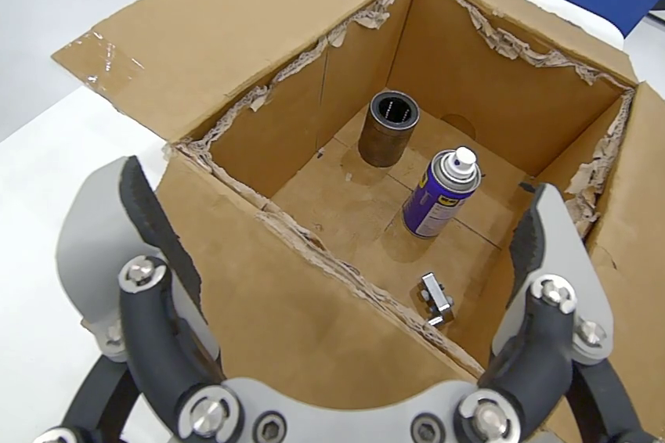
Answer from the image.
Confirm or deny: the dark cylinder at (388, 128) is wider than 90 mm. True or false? false
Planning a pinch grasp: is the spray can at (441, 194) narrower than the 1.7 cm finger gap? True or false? false
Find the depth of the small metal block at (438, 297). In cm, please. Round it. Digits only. 32
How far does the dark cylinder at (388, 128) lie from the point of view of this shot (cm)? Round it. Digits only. 36
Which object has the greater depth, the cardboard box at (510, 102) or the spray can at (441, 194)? cardboard box
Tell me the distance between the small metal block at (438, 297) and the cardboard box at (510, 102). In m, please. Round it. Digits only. 0.22
